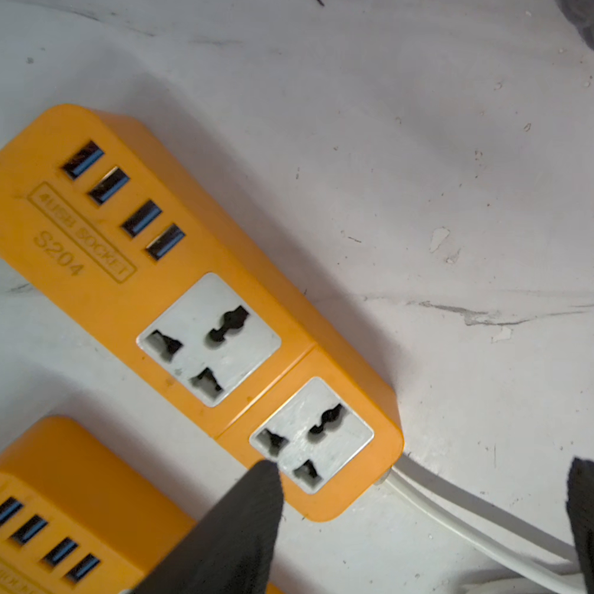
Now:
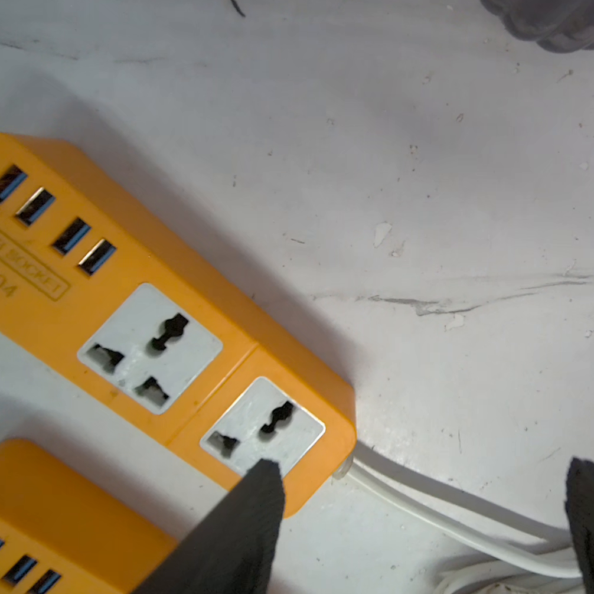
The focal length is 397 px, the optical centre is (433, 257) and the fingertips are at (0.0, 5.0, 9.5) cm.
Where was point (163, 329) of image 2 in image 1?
[223, 321]
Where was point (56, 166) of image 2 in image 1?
[132, 146]
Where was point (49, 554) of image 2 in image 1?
[90, 538]
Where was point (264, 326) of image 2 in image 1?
[318, 324]
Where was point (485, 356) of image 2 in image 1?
[528, 371]
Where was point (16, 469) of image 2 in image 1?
[57, 448]
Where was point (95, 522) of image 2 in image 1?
[133, 509]
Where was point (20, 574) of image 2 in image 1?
[60, 556]
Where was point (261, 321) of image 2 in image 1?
[315, 319]
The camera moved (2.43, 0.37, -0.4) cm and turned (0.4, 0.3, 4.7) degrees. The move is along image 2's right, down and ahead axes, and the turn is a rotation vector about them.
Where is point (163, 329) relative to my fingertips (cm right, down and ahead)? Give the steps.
Same point in image 1: (223, 321)
Lens distortion: small
Corrected for the turn = (223, 321) rotated by (-0.4, -0.3, -4.7) degrees = (226, 341)
Parallax in x = 226 - 163 = 63 px
Pixels from centre = 226 - 433 = -207 px
Depth = (focal length * move right - pixels from centre * move ahead) / parallax = (397 * 2.43 - (-207) * (-0.4)) / 63 = (964.71 - 82.8) / 63 = 881.91 / 63 = 14.0 cm
Right of the camera = (x - centre x) * depth / focal length = (163 - 433) * 14.0 / 397 = -9.5 cm
Down from the camera = (y - centre y) * depth / focal length = (329 - 257) * 14.0 / 397 = 2.5 cm
Offset = (right, down, depth) - fingertips = (-9.5, 2.5, 14.0) - (0.0, 5.0, 9.5) = (-9.5, -2.5, 4.5) cm
Is that point where the fingertips would close? no
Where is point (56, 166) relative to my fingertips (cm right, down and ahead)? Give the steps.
Same point in image 1: (132, 146)
Lens distortion: small
Corrected for the turn = (132, 146) rotated by (-0.4, -0.3, -4.7) degrees = (121, 174)
Parallax in x = 121 - 56 = 65 px
Pixels from centre = 121 - 433 = -312 px
Depth = (focal length * move right - pixels from centre * move ahead) / parallax = (397 * 2.43 - (-312) * (-0.4)) / 65 = (964.71 - 124.8) / 65 = 839.91 / 65 = 12.9 cm
Right of the camera: about -12.3 cm
Down from the camera: about -2.8 cm
Offset = (right, down, depth) - fingertips = (-12.3, -2.8, 12.9) - (0.0, 5.0, 9.5) = (-12.3, -7.8, 3.4) cm
Is that point where the fingertips would close? no
